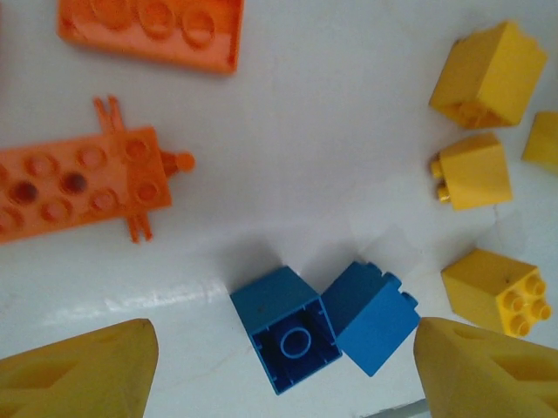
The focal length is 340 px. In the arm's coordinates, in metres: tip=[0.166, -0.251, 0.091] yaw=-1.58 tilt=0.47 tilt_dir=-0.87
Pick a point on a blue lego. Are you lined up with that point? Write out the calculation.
Blue lego: at (282, 313)
Where the gripper would land: (227, 260)
Gap right in the image ~ 0.012 m
Gap up in the image ~ -0.011 m
Image right, in the arm's axes = (cos(yaw), sin(yaw)) = (cos(-1.58), sin(-1.58)) = (-0.009, -1.000)
Image up, in the arm's axes = (-sin(yaw), cos(yaw)) = (1.000, -0.009)
Move = gap right * image right + gap up * image up = 0.012 * (-0.009, -1.000) + (-0.011) * (1.000, -0.009) = (-0.011, -0.012) m
Goal = tip + move = (0.166, -0.251) + (-0.011, -0.012) = (0.155, -0.263) m
Distance to move = sqrt((-0.011)**2 + (-0.012)**2) = 0.016 m
Lined up (within 0.02 m)? 0.016 < 0.02, so yes
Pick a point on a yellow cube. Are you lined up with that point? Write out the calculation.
Yellow cube: at (493, 69)
Where the gripper would land: (227, 260)
Gap right in the image ~ 0.120 m
Gap up in the image ~ 0.087 m
Image right, in the arm's axes = (cos(yaw), sin(yaw)) = (cos(-1.58), sin(-1.58)) = (-0.009, -1.000)
Image up, in the arm's axes = (-sin(yaw), cos(yaw)) = (1.000, -0.009)
Move = gap right * image right + gap up * image up = 0.120 * (-0.009, -1.000) + 0.087 * (1.000, -0.009) = (0.086, -0.121) m
Goal = tip + move = (0.166, -0.251) + (0.086, -0.121) = (0.252, -0.372) m
Distance to move = sqrt(0.086**2 + (-0.121)**2) = 0.148 m
Lined up (within 0.02 m)? 0.148 >= 0.02, so no
